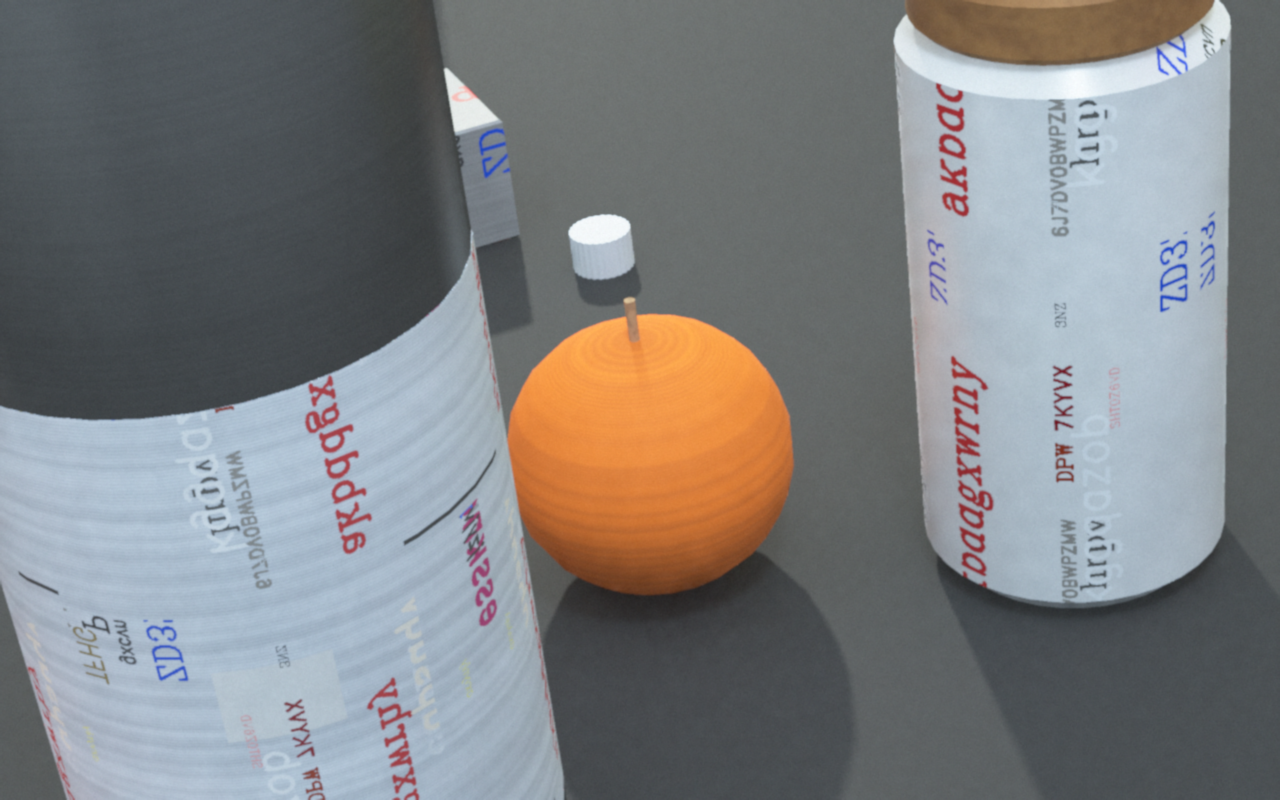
(1) How far is the cap at (601,247) from where the picture was taken? Report lengths in m.
Solution: 0.701 metres
(2) For this image, determine the depth of the point at (509,405). Report lengths in m.
Solution: 0.652 metres
(3) Range to the point at (490,39)? Report lengths in m.
Solution: 0.869 metres
(4) does the point at (1147,305) sit further than 0.91 metres away from the lens
Solution: No
(5) Is the point at (1102,155) farther from the camera than the point at (153,112), or is it the other way around?
Solution: The point at (1102,155)
(6) Report the depth value at the point at (150,169). Report lengths in m.
Solution: 0.338 metres
(7) Depth to the point at (1027,411), please. Report lengths in m.
Solution: 0.518 metres
